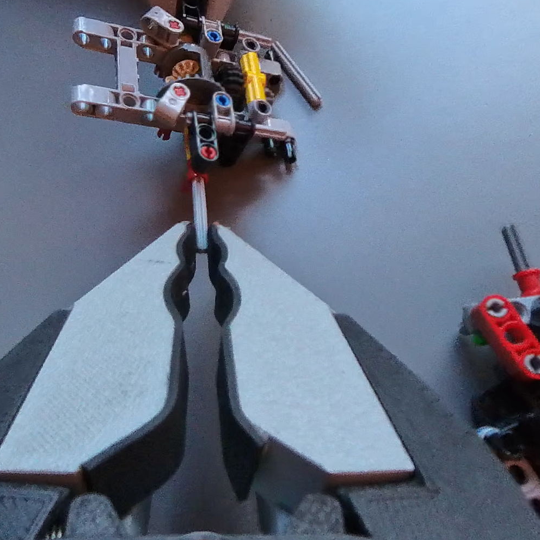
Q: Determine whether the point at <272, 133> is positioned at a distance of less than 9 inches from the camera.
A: yes
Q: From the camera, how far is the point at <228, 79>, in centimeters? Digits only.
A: 17.1
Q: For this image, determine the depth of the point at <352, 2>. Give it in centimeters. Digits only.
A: 20.7
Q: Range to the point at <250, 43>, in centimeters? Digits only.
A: 17.9
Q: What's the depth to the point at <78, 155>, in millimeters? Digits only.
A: 197
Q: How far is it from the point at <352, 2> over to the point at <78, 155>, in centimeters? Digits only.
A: 14.4
